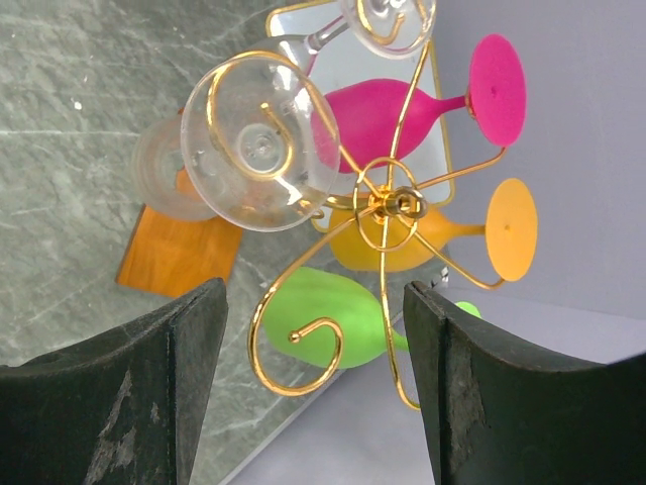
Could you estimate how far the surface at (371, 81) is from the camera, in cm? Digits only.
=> 34.9
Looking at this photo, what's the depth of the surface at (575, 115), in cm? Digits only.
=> 51.6
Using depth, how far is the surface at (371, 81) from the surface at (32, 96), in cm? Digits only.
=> 33.0
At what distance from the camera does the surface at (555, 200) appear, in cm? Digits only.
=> 58.7
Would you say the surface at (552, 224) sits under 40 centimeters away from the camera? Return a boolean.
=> false
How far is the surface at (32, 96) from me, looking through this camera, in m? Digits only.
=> 0.384
